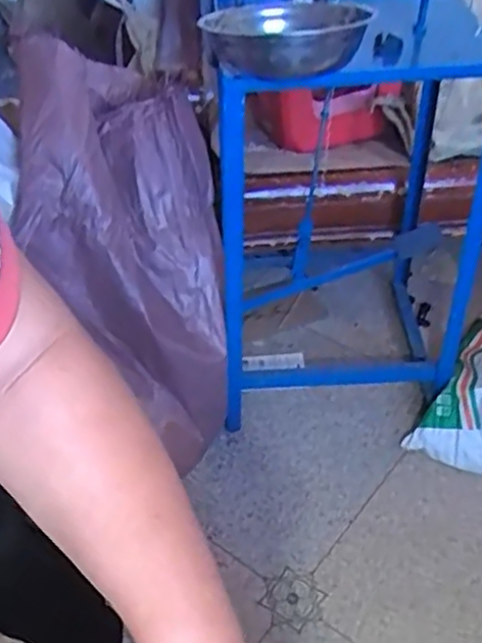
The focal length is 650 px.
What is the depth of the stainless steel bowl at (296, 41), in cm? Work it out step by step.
Endpoints: (197, 27), (373, 11)
Actual span ≈ 23.4 cm
Apparent span = √((373 - 197)² + (27 - 11)²) = 177 px
Distance from the camera = focal length · actual span / apparent span = 650 · 23.4 / 177 = 85.9 cm
